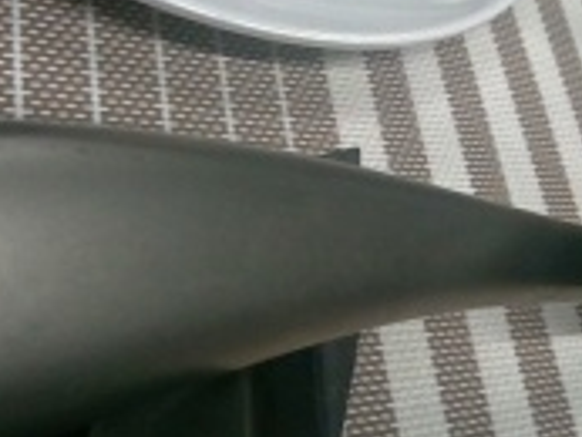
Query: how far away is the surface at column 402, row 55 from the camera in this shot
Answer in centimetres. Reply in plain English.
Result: The camera is 17.9 cm from the surface at column 402, row 55.
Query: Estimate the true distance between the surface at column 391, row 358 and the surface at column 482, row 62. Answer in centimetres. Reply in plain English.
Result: I'd say 8.9 cm.
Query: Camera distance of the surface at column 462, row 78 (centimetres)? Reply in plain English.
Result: Depth: 18.5 cm.
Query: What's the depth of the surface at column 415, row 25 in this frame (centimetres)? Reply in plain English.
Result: Depth: 15.9 cm.
